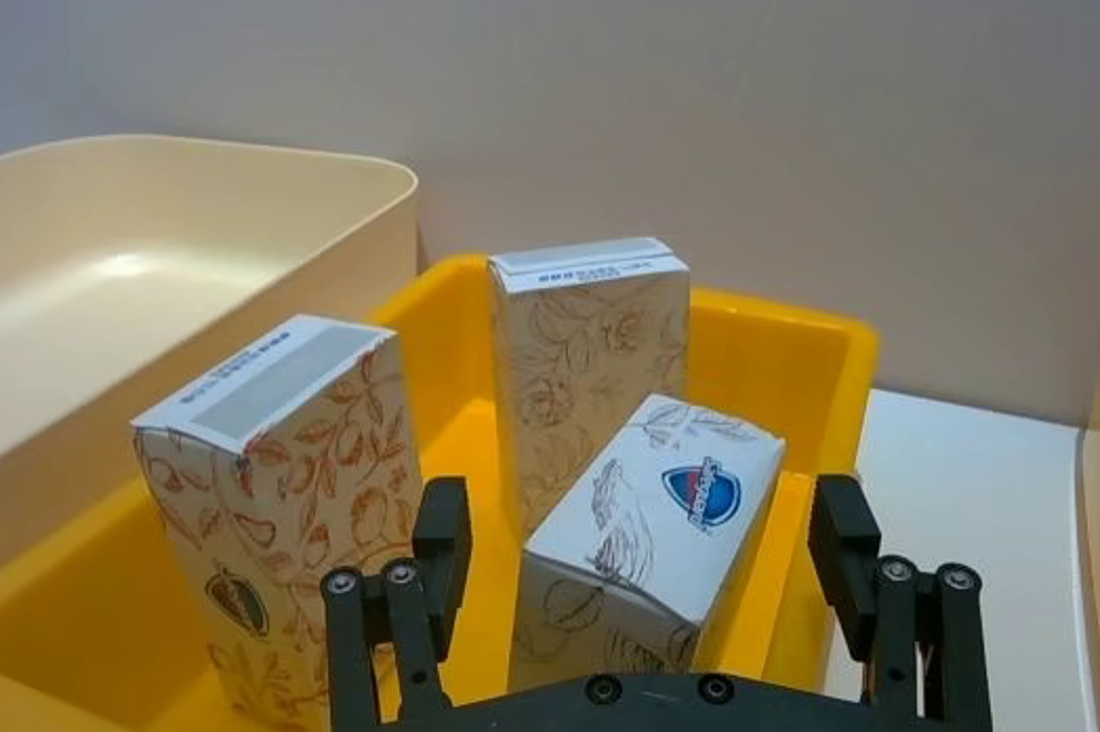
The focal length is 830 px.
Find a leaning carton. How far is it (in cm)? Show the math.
Location: (650, 520)
Edges: (549, 513), (720, 595)
Size in the image = √((720 - 549)² + (595 - 513)²) = 190 px
Physical size ≈ 3.5 cm
Depth = focal length × physical size / size in the image = 830 × 3.5 / 190 = 15.3 cm
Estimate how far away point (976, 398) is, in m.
0.39
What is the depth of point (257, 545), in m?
0.19
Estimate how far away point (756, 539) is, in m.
0.19
